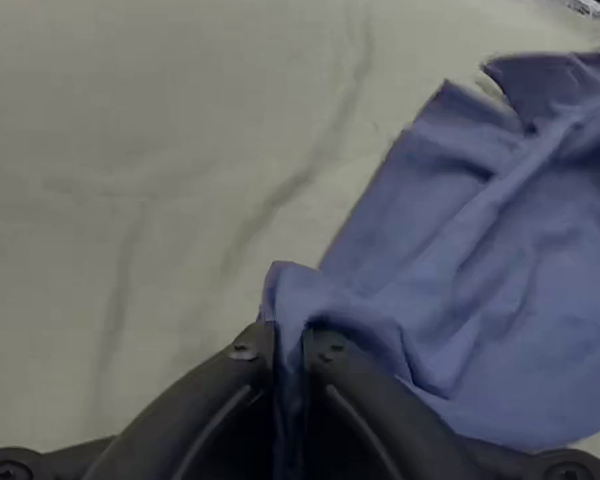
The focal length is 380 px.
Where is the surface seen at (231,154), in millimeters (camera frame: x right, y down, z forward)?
(-49, -60, 265)

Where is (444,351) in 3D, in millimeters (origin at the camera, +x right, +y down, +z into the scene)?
(68, 55, 171)

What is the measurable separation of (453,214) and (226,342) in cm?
16.7

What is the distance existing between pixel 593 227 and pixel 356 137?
20.1cm

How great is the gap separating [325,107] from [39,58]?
0.298 m

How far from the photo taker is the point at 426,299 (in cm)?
18.1

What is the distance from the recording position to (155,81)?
0.300m

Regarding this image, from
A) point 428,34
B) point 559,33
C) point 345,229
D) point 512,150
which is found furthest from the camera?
point 559,33

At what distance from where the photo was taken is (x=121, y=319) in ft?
0.620

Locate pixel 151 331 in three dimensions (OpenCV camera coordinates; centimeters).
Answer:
(-7.6, 5.0, 18.9)

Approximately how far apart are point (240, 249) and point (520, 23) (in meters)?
0.739

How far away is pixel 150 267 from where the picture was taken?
208 mm

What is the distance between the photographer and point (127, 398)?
16.8cm

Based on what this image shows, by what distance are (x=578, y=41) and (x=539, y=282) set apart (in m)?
0.803

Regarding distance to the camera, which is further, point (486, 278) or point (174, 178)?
point (174, 178)

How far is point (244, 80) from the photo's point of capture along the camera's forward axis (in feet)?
1.040

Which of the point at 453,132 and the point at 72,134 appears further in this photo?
the point at 453,132

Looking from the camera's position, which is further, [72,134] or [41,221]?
[72,134]

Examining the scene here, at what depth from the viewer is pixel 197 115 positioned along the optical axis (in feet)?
0.926

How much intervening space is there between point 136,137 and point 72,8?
0.287m

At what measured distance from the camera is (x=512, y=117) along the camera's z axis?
339 mm

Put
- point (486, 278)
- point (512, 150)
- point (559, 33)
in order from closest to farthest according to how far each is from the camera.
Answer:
point (486, 278) < point (512, 150) < point (559, 33)

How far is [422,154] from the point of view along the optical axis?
282mm
